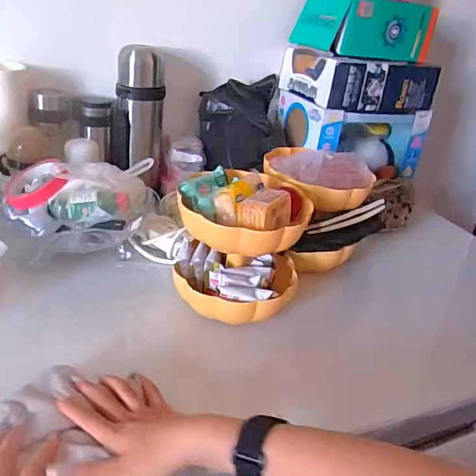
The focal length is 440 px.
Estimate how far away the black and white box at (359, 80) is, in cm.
96.1
